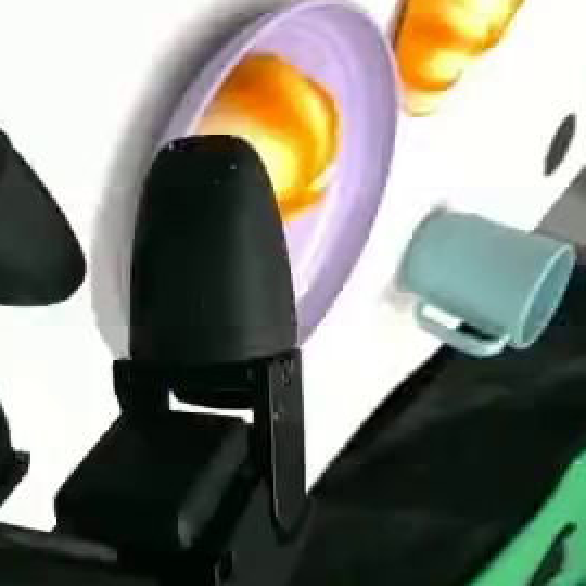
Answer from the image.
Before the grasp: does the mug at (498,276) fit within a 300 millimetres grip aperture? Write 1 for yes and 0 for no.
1
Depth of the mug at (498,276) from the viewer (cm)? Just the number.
56.2
